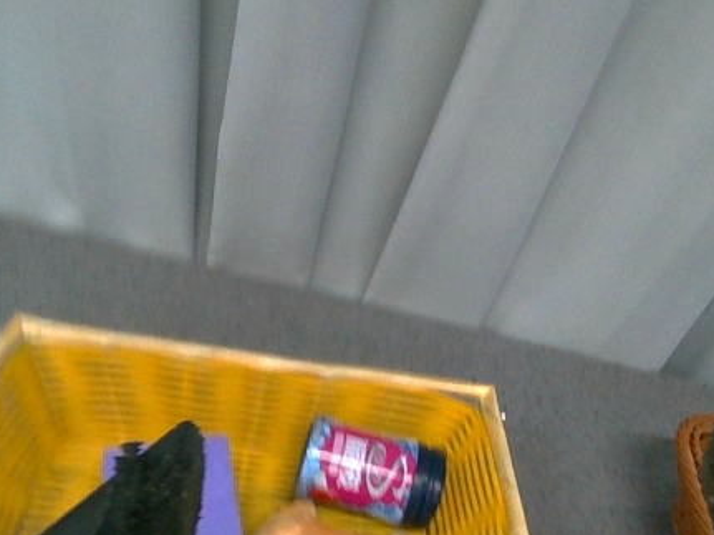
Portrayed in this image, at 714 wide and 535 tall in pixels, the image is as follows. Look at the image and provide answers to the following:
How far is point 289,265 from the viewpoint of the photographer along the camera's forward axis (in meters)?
0.519

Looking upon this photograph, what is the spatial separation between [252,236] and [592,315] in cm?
27.2

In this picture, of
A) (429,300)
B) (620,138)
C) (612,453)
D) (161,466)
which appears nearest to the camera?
(161,466)

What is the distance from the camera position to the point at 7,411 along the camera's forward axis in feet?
1.116

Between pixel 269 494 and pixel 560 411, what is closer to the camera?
pixel 269 494

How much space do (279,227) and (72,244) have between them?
16.0cm

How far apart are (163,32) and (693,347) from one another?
48.1 cm

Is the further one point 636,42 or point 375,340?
point 375,340

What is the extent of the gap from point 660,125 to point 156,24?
0.313 metres

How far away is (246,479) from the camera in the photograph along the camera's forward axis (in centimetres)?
37.8

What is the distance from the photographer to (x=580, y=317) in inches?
20.53

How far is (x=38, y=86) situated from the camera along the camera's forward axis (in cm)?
45.3

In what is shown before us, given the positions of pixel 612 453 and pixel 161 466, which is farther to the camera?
pixel 612 453

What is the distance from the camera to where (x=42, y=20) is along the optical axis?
1.391 feet

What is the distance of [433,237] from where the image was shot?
476mm

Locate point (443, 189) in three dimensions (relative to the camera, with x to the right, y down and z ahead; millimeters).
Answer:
(58, -51, 446)

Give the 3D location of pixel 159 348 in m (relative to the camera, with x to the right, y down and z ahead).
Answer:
(-0.109, 0.045, 0.368)

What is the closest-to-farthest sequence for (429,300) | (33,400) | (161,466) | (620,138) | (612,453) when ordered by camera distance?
(161,466), (33,400), (620,138), (612,453), (429,300)

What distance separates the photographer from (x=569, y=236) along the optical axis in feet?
1.569

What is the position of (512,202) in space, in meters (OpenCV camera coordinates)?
(0.106, -0.043, 0.452)

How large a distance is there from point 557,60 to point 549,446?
0.846ft

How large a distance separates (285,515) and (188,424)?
0.254 m

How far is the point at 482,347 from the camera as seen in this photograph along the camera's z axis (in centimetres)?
52.3
